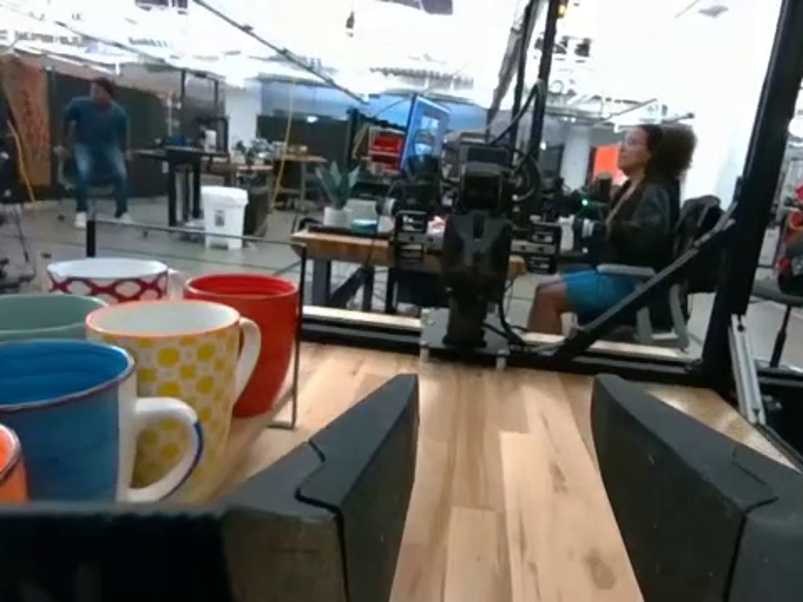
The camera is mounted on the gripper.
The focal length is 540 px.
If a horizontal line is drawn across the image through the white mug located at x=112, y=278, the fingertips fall below it.
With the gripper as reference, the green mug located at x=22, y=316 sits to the left.
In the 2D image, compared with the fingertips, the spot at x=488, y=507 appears lower.
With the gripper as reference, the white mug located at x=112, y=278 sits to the left.
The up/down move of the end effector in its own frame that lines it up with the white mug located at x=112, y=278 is 0.065 m down.
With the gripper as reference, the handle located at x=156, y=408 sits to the left.
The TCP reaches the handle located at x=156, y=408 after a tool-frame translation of 0.167 m to the left, 0.087 m down and 0.142 m forward.
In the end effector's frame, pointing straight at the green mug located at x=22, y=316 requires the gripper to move down.
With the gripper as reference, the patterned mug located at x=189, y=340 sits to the left.
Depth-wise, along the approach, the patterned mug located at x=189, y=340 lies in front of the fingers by 0.188 m.
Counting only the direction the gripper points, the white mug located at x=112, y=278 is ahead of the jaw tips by 0.298 m.
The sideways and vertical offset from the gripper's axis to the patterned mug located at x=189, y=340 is 0.168 m to the left and 0.069 m down.
